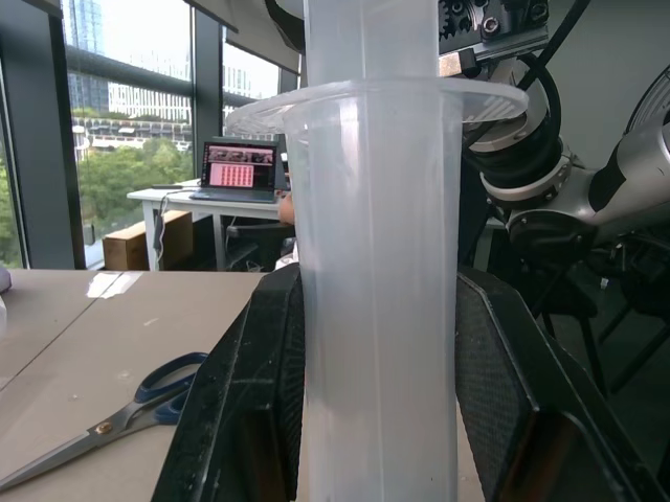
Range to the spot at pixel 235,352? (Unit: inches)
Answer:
2.6 in
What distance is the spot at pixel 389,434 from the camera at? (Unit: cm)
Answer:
8.5 cm
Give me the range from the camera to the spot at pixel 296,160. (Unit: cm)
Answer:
8.6 cm
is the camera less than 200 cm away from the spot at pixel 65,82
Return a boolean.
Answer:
true
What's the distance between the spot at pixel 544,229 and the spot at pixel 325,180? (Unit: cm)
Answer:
29.8 cm
